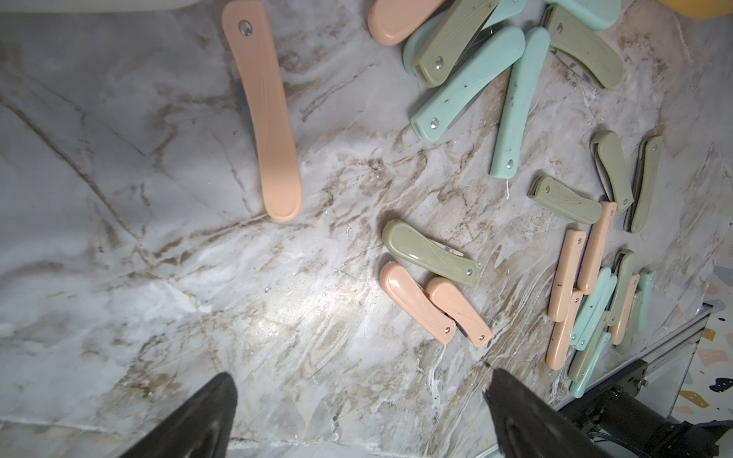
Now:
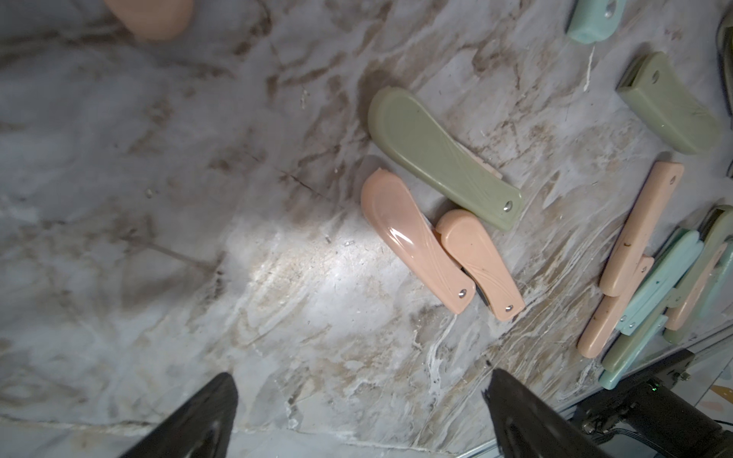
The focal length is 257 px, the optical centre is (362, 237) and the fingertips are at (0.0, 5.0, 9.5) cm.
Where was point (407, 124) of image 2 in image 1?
[404, 238]
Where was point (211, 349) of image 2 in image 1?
[287, 382]
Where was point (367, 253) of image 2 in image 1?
[383, 309]
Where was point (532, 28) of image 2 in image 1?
[469, 176]
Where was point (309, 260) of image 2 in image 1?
[349, 317]
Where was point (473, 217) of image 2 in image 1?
[448, 281]
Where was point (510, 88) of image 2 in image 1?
[461, 206]
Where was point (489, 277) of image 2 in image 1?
[464, 317]
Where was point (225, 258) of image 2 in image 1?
[301, 321]
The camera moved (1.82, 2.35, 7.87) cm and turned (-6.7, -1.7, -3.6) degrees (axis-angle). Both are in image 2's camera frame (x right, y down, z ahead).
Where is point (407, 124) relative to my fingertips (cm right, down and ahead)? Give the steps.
In image 1: (404, 238)
Lens distortion: small, but non-square pixels can throw off triangulation
Depth by eye: about 10.2 cm
Right of the camera: about 1.8 cm
Down from the camera: about -4.2 cm
Offset = (right, down, depth) - fingertips = (1.8, -4.2, 10.2) - (0.0, 5.0, 9.5) = (1.8, -9.2, 0.7) cm
Is that point where the fingertips would close? no
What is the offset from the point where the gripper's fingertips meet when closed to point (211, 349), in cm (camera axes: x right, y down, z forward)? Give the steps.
In image 1: (287, 382)
Lens distortion: small
Without the rotation = (287, 382) rotated by (6.7, 1.7, 3.6) degrees = (292, 339)
Disparity in x = 292 - 211 = 81 px
Pixels from centre = 292 - 362 = -70 px
Depth = (focal length * move right - pixels from centre * move ahead) / disparity = (257 * 1.82 - (-70) * 7.87) / 81 = (467.74 - (-550.9)) / 81 = 1018.64 / 81 = 12.6 cm
Right of the camera: about -7.4 cm
Down from the camera: about 5.1 cm
Offset = (right, down, depth) - fingertips = (-7.4, 5.1, 12.6) - (0.0, 5.0, 9.5) = (-7.4, 0.1, 3.1) cm
Is that point where the fingertips would close? no
